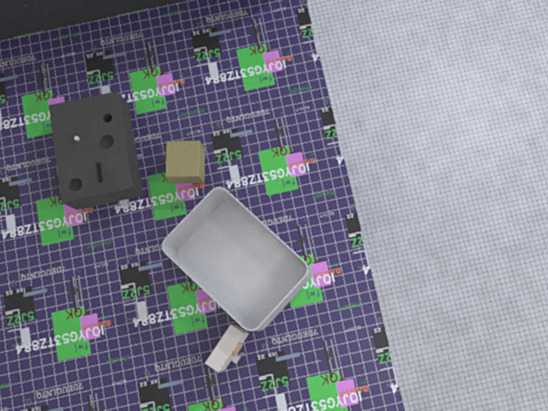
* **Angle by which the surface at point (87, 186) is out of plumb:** 90°
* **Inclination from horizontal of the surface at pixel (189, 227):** 90°
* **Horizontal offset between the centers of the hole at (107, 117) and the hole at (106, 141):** 1.7 in
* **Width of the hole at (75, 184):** 0.9 in
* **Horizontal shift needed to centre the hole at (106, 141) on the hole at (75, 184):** 3.6 in
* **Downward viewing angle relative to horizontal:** 77°
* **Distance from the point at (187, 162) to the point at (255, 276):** 9.3 in
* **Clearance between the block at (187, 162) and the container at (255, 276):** 2.0 in
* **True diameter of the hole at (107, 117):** 0.7 in
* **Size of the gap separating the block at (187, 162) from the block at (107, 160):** 2.2 in
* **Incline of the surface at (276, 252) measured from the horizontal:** 0°
